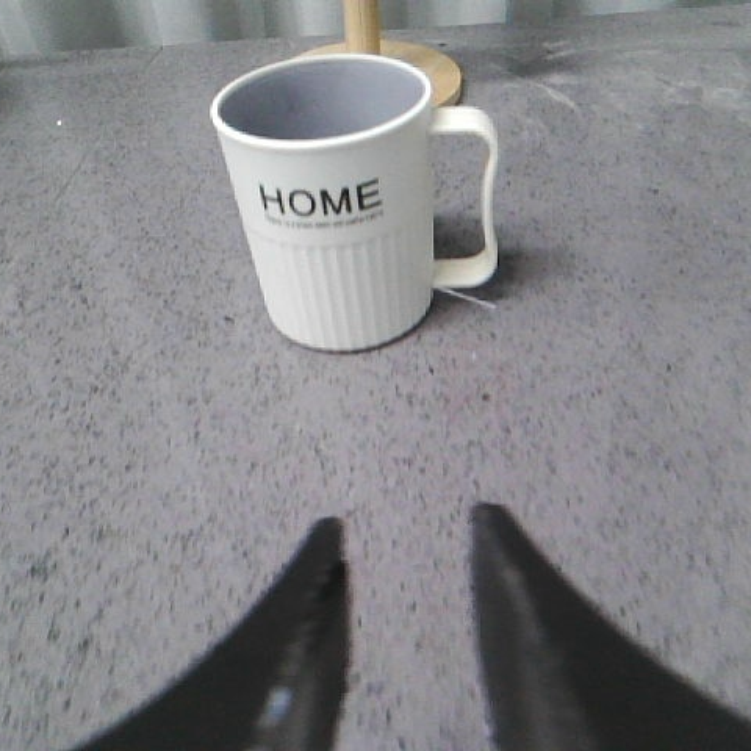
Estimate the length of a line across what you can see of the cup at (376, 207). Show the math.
Actual size ~ 11.8 cm
Opposite edges: (333, 55), (411, 327)
Size in the image = sqrt((411 - 333)**2 + (327 - 55)**2) = 283 px
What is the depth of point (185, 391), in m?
0.319
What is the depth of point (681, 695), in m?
0.068
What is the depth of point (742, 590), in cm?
23.7
